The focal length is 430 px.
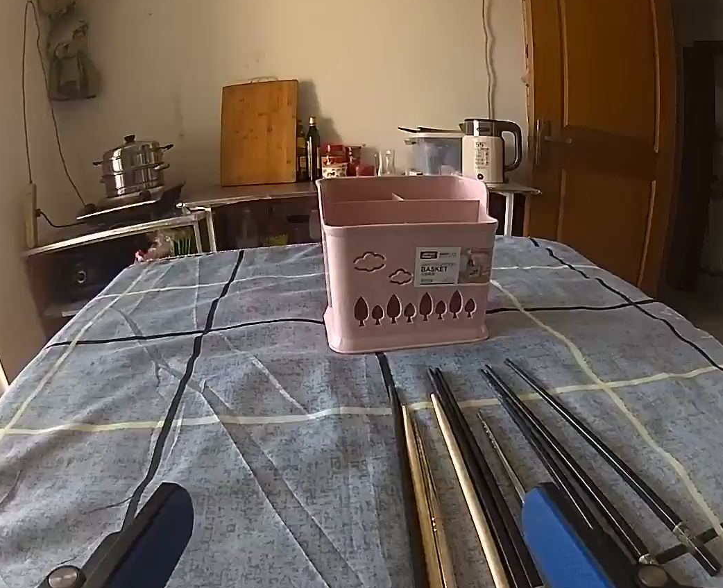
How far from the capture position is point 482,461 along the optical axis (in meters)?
0.230

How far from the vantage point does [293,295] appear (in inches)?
18.98

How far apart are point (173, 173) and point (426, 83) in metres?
1.125

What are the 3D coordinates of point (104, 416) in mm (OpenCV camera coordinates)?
(-200, 87, 277)

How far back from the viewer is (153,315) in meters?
0.450

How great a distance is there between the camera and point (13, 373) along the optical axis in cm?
112.0

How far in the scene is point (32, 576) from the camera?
137 millimetres

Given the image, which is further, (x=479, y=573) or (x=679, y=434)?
(x=679, y=434)

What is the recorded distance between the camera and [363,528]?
0.622ft

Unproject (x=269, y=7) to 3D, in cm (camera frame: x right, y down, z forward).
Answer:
(-37.4, -123.2, 148.2)

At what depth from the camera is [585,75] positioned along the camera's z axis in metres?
1.340

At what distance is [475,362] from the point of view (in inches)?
13.45

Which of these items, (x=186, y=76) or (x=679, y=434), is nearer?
(x=679, y=434)

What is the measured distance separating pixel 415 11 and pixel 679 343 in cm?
174.5

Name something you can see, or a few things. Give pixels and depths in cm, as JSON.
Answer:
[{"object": "pink plastic utensil basket", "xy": [406, 270], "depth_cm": 35.2}, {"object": "table", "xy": [226, 437], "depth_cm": 25.7}]

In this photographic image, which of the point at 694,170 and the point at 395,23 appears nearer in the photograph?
the point at 395,23

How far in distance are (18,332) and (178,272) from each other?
3.616 ft

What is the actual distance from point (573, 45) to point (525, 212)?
729 millimetres
